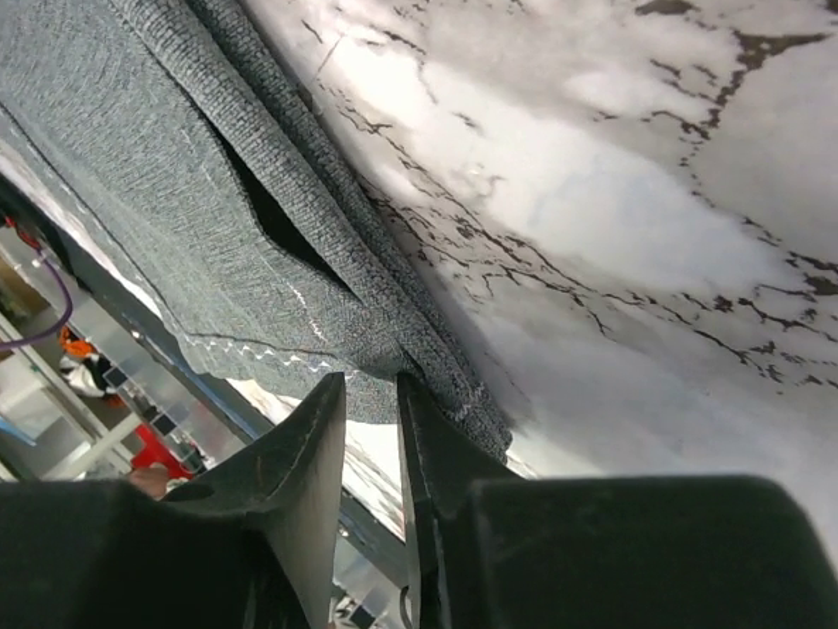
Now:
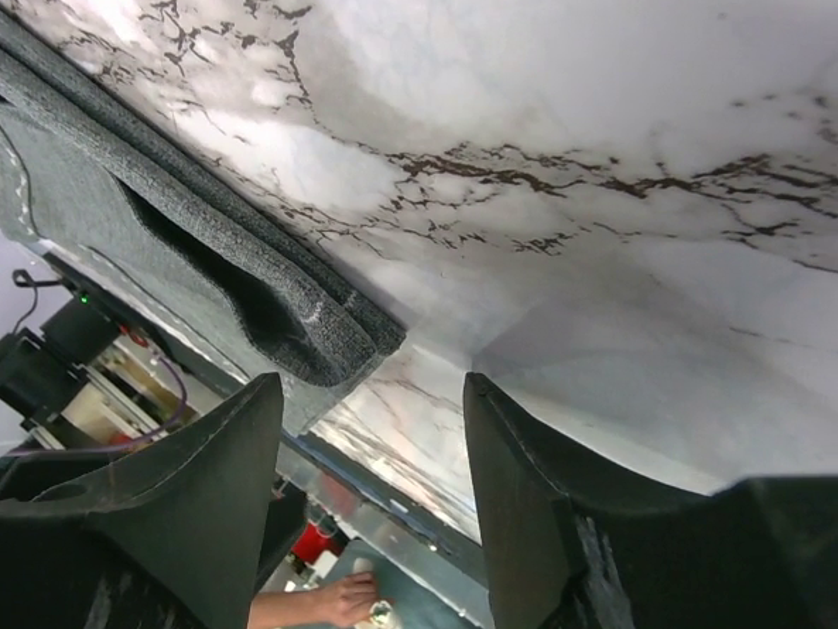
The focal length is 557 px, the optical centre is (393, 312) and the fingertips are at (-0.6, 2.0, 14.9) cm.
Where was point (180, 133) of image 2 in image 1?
[327, 68]
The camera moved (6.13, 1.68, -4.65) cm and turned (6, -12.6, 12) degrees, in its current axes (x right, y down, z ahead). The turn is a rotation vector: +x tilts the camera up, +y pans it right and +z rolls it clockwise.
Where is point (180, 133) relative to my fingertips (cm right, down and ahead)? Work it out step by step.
In image 1: (327, 68)
Lens distortion: small
Corrected for the turn = (327, 68) rotated by (-6, 12.6, -12) degrees = (408, 142)
Disparity in x = 408 - 180 = 228 px
Pixels from centre = 408 - 393 = 15 px
Depth = (focal length * move right - pixels from centre * move ahead) / disparity = (557 * 6.13 - 15 * (-4.65)) / 228 = (3414.41 - (-69.75)) / 228 = 3484.16 / 228 = 15.3 cm
Right of the camera = (x - centre x) * depth / focal length = (180 - 393) * 15.3 / 557 = -5.9 cm
Down from the camera = (y - centre y) * depth / focal length = (133 - 312) * 15.3 / 557 = -4.9 cm
Offset = (right, down, depth) - fingertips = (-5.9, -4.9, 15.3) - (-0.6, 2.0, 14.9) = (-5.3, -6.9, 0.4) cm
Is that point where the fingertips would close? no
